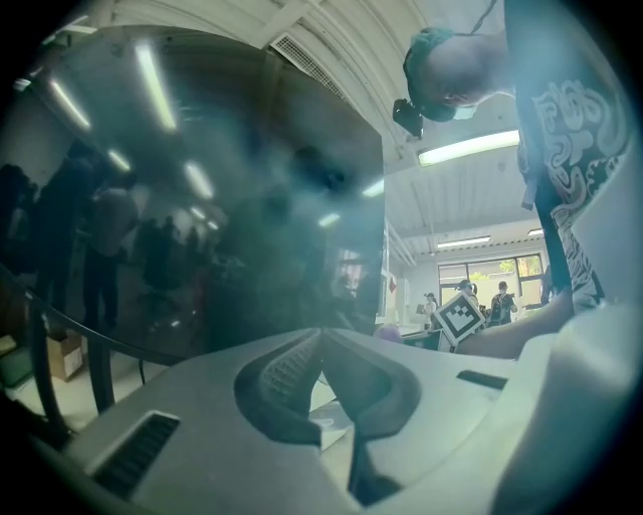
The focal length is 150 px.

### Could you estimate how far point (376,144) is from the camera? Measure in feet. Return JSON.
{"value_ft": 1.5}

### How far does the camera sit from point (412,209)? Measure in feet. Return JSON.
{"value_ft": 8.9}

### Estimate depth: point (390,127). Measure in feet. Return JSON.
{"value_ft": 4.6}

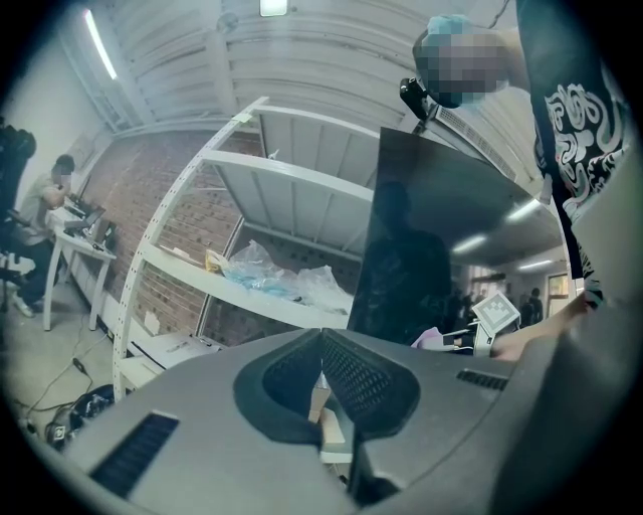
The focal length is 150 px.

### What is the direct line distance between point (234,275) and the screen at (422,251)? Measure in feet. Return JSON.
{"value_ft": 1.6}

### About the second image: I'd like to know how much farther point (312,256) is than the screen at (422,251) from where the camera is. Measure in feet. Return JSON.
{"value_ft": 2.5}

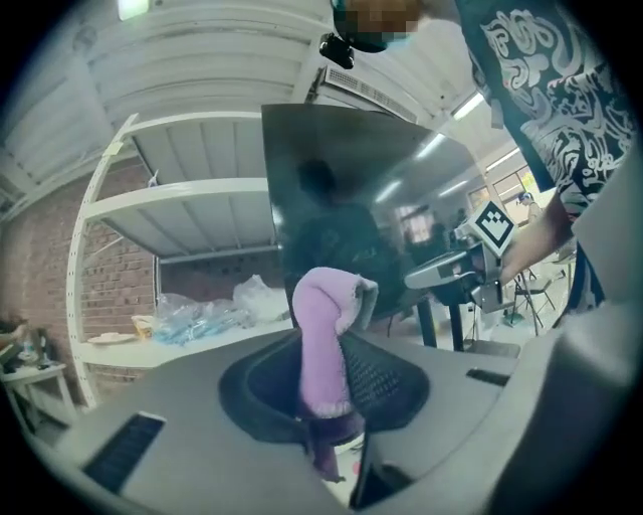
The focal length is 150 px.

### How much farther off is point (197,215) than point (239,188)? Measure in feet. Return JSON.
{"value_ft": 0.2}

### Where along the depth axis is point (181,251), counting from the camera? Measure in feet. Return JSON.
{"value_ft": 2.4}

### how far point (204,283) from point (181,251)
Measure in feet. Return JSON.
{"value_ft": 0.8}

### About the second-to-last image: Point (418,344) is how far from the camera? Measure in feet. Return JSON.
{"value_ft": 0.8}

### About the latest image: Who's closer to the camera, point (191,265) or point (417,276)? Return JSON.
{"value": "point (417,276)"}

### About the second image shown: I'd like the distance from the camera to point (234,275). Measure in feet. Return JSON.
{"value_ft": 1.2}

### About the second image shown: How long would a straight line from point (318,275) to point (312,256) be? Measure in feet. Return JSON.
{"value_ft": 1.8}

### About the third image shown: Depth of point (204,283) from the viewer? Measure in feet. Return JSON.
{"value_ft": 2.7}

